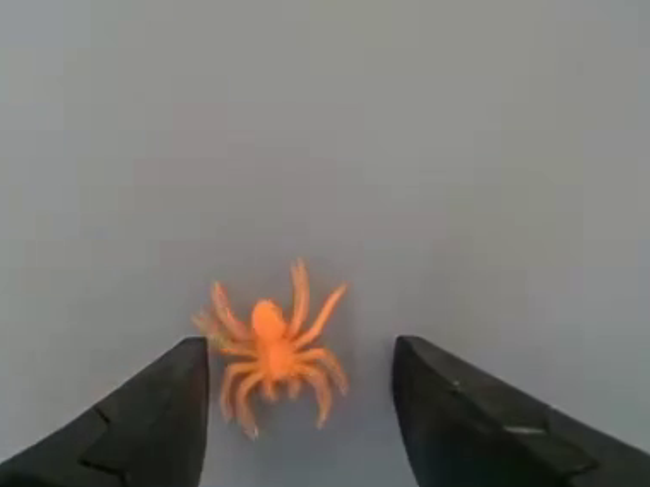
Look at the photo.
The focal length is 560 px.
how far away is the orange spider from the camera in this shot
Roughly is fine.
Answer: 4 inches.
